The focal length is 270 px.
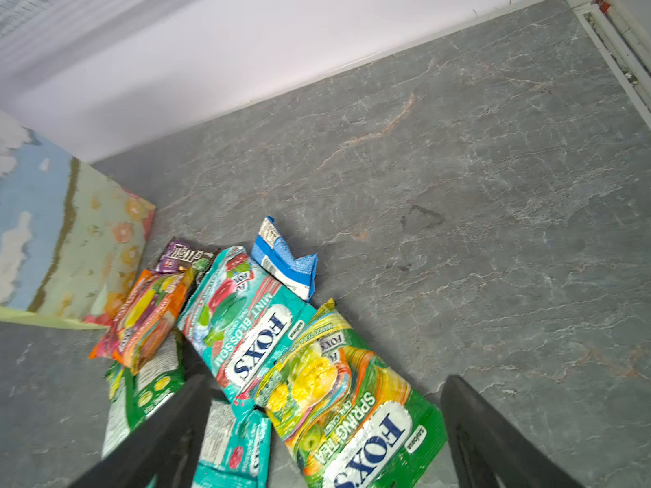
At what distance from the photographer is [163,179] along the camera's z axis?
1.796 feet

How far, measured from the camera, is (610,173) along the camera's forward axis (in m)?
0.285

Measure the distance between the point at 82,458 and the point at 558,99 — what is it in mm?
751

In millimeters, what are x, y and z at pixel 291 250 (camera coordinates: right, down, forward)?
(-47, 8, 380)

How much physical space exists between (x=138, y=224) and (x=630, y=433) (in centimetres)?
64.0

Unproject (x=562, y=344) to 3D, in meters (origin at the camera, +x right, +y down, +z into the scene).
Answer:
(0.210, 0.083, 0.248)

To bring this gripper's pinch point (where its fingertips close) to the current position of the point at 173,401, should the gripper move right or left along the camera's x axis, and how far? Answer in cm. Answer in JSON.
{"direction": "left", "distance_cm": 4.4}

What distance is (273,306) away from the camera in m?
0.329

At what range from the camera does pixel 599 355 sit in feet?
0.779

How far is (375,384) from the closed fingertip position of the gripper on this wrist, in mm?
185

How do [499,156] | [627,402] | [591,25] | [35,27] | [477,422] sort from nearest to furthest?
[477,422] → [627,402] → [499,156] → [591,25] → [35,27]

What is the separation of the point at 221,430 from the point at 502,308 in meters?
0.312

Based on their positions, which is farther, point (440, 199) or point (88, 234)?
point (88, 234)

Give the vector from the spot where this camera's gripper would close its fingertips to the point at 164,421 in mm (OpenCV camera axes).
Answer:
(-43, -4, -22)

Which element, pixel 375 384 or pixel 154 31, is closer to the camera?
pixel 375 384

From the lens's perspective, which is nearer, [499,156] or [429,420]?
[429,420]

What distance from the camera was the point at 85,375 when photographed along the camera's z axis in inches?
16.68

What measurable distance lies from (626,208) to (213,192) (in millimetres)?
540

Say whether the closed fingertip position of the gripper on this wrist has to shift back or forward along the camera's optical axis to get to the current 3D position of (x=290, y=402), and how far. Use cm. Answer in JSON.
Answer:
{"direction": "forward", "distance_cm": 17.6}

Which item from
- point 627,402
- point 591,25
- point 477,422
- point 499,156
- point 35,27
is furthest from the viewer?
point 35,27

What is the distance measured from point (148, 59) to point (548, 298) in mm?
670

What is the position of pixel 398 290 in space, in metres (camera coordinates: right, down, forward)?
(0.082, 0.048, 0.312)

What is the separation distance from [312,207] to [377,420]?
0.254 meters

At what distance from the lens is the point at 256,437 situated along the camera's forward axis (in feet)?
0.958

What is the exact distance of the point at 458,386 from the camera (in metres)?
0.086

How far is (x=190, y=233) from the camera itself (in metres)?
0.465

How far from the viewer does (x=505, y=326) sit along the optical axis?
267 millimetres
